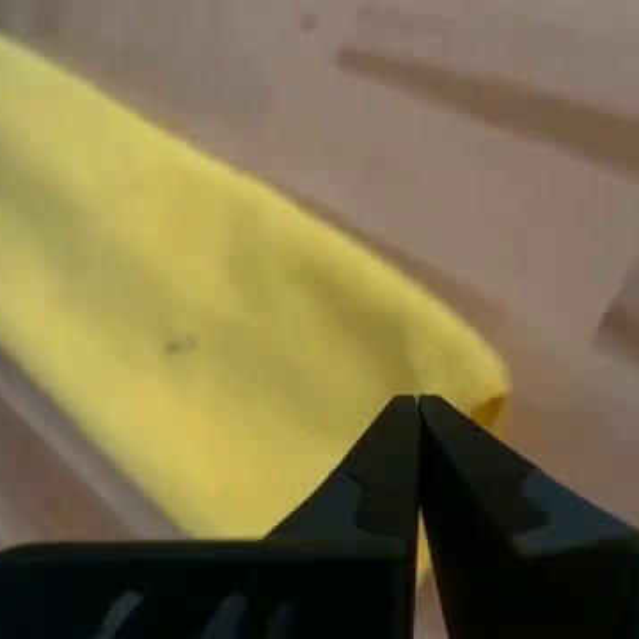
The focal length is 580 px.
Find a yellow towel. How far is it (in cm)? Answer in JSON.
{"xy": [217, 331], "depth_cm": 18.9}
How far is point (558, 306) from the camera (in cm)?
15.5
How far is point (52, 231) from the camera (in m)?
0.233
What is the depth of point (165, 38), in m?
0.225
